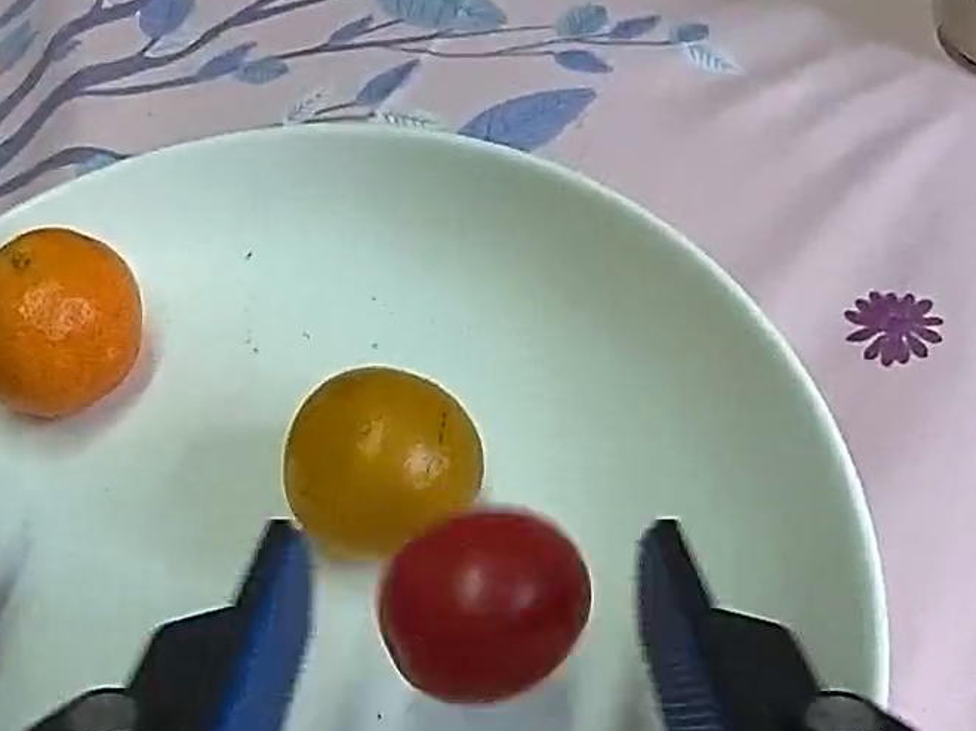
Operator: A box must be placed so both the orange at column 48, row 304 and the red tomato at column 485, row 604 are to its left in the image. Which one should it sit just beside, the orange at column 48, row 304 or the red tomato at column 485, row 604?
Robot: the red tomato
Operator: If the image is read out row by row starting from the top, is the red tomato at column 485, row 604 reached after the orange at column 48, row 304?
Robot: yes
Operator: For an observer opposite the camera and looking at it, does the orange at column 48, row 304 appear to the left of the red tomato at column 485, row 604?
Robot: no
